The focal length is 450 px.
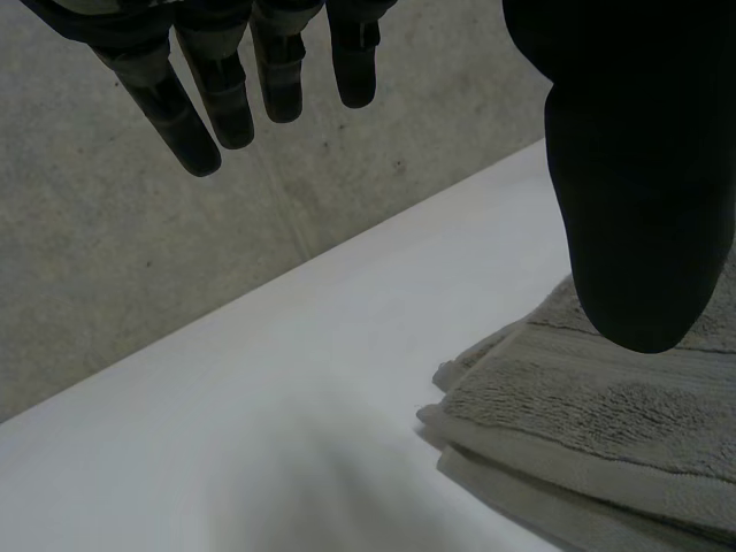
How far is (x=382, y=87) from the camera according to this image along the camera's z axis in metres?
0.69

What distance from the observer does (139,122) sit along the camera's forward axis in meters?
0.57
